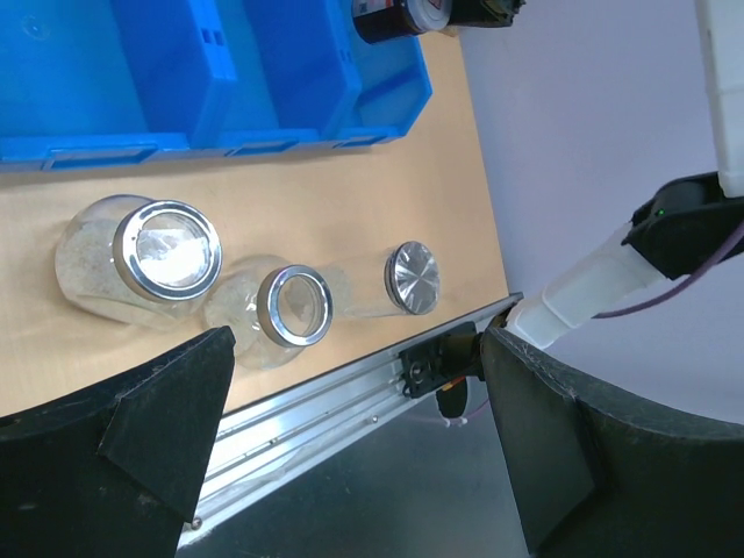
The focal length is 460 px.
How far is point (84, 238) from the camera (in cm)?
29.6
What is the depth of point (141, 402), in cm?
9.2
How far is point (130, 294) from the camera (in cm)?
29.0
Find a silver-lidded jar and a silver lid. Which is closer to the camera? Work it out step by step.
Silver-lidded jar: at (137, 260), depth ≈ 28.3 cm
Silver lid: at (412, 270), depth ≈ 41.6 cm
Compare the depths: 28.3 < 41.6
Answer: silver-lidded jar
